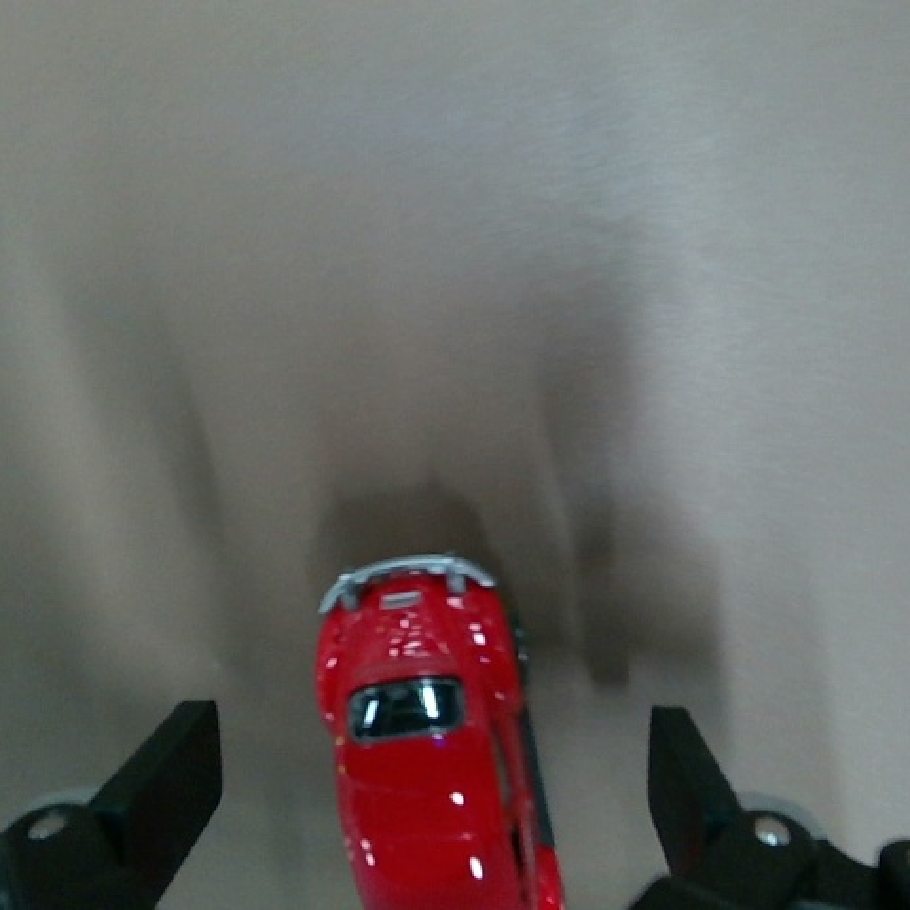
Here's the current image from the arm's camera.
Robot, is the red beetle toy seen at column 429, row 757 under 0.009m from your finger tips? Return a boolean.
False
